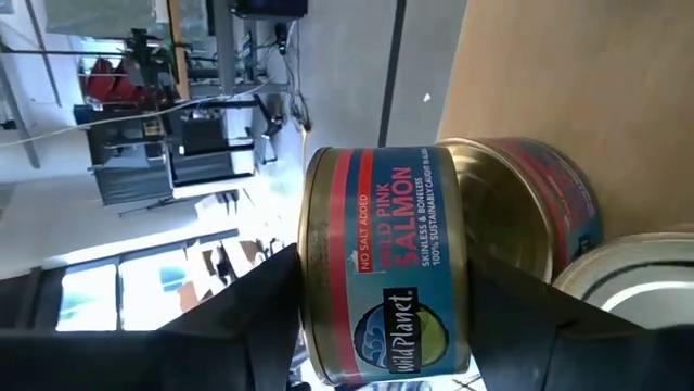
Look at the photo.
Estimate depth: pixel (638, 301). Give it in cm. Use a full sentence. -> The z-distance from the camera to pixel (638, 301) is 10.5 centimeters.
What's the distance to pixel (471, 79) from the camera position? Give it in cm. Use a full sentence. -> Relative to the camera, pixel (471, 79) sits at a depth of 18.7 centimeters.
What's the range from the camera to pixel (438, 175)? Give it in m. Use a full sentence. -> The estimated depth of pixel (438, 175) from the camera is 0.098 meters.
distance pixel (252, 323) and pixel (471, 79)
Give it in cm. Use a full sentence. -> The distance separating pixel (252, 323) and pixel (471, 79) is roughly 17.2 centimeters.
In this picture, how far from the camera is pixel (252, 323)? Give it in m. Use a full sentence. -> Pixel (252, 323) sits 0.062 meters from the camera.
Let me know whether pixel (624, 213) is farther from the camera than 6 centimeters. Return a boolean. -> true
